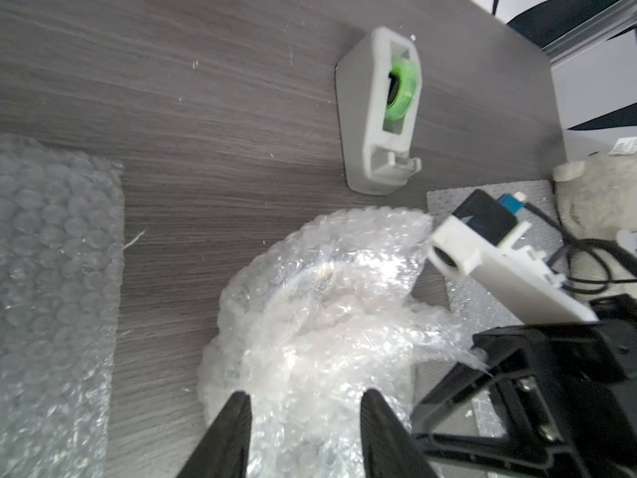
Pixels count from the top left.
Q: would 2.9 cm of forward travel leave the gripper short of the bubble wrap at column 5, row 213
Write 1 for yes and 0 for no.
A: 1
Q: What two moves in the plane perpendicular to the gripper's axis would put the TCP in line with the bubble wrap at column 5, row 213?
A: Move 14 cm to the left and 4 cm up.
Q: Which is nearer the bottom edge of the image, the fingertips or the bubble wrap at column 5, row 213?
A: The fingertips are closer to the bottom edge than the bubble wrap at column 5, row 213.
